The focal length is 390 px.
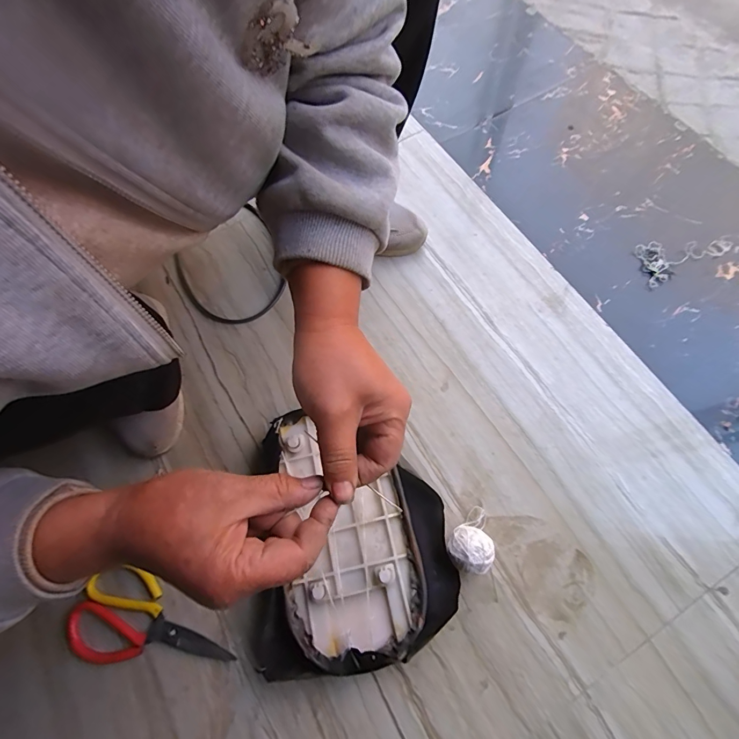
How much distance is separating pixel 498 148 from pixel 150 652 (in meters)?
0.902

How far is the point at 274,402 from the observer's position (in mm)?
552

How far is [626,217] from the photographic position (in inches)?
25.03

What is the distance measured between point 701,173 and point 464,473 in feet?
2.175

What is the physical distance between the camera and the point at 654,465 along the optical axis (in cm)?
50.6

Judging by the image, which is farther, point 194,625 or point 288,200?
point 194,625

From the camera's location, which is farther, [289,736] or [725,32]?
[725,32]

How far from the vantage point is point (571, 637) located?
44.5cm

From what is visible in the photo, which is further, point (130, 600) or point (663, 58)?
point (663, 58)

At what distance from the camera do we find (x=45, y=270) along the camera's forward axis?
0.159m

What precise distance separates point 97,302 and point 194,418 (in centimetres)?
40.4

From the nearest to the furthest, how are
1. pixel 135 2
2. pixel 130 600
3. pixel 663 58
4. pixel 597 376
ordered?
pixel 135 2 → pixel 130 600 → pixel 597 376 → pixel 663 58

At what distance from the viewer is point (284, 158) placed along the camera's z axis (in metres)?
0.250

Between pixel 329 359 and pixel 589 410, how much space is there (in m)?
0.441

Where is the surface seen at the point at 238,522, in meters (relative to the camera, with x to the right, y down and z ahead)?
(-0.074, 0.086, 0.220)

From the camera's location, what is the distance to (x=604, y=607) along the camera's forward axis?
1.489 feet

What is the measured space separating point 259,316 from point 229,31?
0.441 metres

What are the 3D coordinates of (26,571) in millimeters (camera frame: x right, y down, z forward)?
(-183, 108, 207)

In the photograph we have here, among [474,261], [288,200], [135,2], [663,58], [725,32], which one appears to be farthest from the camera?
[725,32]

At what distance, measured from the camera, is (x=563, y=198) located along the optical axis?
647 mm

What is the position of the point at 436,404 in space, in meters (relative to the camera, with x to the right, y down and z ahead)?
(0.093, 0.049, 0.538)

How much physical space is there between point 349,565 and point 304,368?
0.300m

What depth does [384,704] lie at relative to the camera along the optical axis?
1.417 feet
